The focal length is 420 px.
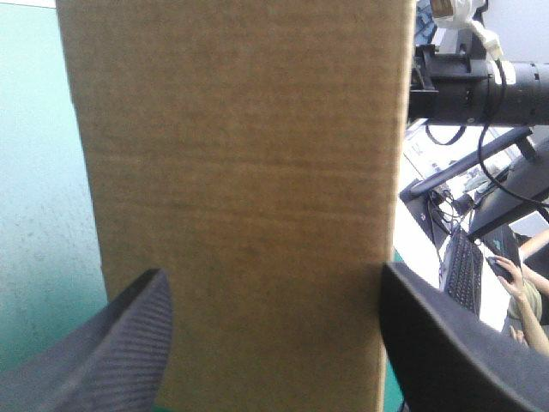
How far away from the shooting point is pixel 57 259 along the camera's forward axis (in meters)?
0.388

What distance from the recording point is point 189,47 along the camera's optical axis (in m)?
0.107

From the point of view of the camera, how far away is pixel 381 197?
0.355 feet

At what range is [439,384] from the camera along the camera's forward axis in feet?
0.273

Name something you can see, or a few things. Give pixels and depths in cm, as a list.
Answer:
- panel (241, 172): 11.5 cm

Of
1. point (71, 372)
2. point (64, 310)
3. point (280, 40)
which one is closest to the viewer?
point (71, 372)

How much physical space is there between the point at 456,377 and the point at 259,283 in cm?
6.2

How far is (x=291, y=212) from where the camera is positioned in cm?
11.6

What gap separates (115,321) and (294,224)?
51 millimetres

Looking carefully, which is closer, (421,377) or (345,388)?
(421,377)

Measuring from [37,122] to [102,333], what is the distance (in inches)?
17.22

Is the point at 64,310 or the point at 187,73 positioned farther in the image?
the point at 64,310

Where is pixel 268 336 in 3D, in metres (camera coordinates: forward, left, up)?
(0.131, 0.001, -0.047)

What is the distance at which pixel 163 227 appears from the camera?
0.417ft

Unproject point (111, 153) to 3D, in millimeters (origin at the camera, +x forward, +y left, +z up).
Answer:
(123, 46, 9)

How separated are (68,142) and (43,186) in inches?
2.51

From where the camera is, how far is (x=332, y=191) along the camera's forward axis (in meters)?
0.111

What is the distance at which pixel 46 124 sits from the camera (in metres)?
0.457
